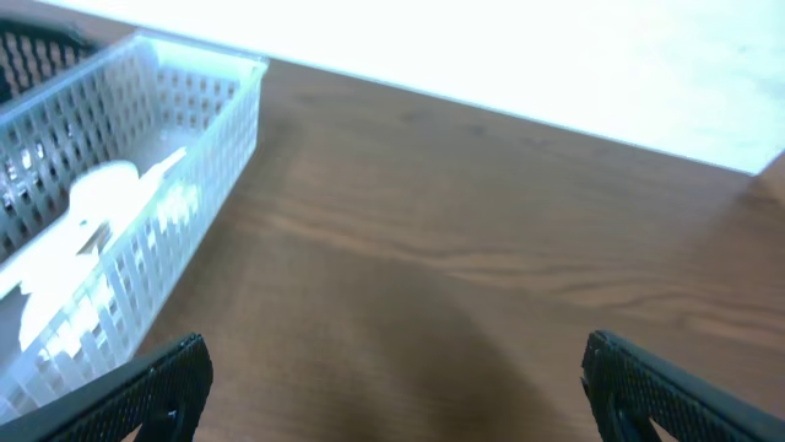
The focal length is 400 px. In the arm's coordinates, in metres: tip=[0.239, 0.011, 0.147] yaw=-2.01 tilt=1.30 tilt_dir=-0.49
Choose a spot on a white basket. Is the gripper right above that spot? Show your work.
White basket: at (160, 96)
Where the gripper would land: below the image
Offset right in the image: about -0.209 m
Offset up in the image: about 0.318 m
Image right, in the arm's axes = (cos(yaw), sin(yaw)) = (cos(-2.01), sin(-2.01)) = (-0.425, -0.905)
Image up, in the arm's axes = (-sin(yaw), cos(yaw)) = (0.905, -0.425)
Move = offset right * image right + offset up * image up = -0.209 * (-0.425, -0.905) + 0.318 * (0.905, -0.425) = (0.377, 0.054) m
New position = tip + move = (0.239, 0.011) + (0.377, 0.054) = (0.616, 0.065) m
Distance to move = sqrt(0.377^2 + 0.054^2) = 0.381 m
Lined up (within 0.02 m)? 0.381 >= 0.02, so no
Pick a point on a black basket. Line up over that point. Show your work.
Black basket: at (42, 47)
Where the gripper would land: below the image
Offset right in the image: about -0.303 m
Offset up in the image: about 0.316 m
Image right, in the arm's axes = (cos(yaw), sin(yaw)) = (cos(-2.01), sin(-2.01)) = (-0.425, -0.905)
Image up, in the arm's axes = (-sin(yaw), cos(yaw)) = (0.905, -0.425)
Move = offset right * image right + offset up * image up = -0.303 * (-0.425, -0.905) + 0.316 * (0.905, -0.425) = (0.415, 0.140) m
New position = tip + move = (0.239, 0.011) + (0.415, 0.140) = (0.654, 0.151) m
Distance to move = sqrt(0.415^2 + 0.140^2) = 0.438 m
Already lined up (within 0.02 m)? 0.438 >= 0.02, so no
